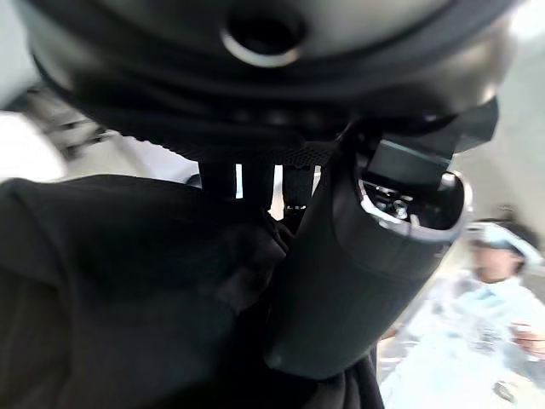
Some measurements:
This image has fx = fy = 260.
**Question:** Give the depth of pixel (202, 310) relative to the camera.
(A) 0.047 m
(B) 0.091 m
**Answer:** B

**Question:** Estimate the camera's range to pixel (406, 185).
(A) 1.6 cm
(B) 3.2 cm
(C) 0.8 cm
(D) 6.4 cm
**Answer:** D

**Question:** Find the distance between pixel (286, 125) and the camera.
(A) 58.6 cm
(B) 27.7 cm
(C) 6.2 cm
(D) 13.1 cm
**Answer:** C

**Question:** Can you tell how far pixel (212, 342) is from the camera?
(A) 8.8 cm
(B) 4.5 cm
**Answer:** A

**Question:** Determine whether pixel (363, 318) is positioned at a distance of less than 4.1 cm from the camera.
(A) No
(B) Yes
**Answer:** A

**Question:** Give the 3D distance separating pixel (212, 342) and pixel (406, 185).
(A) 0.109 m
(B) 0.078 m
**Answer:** B

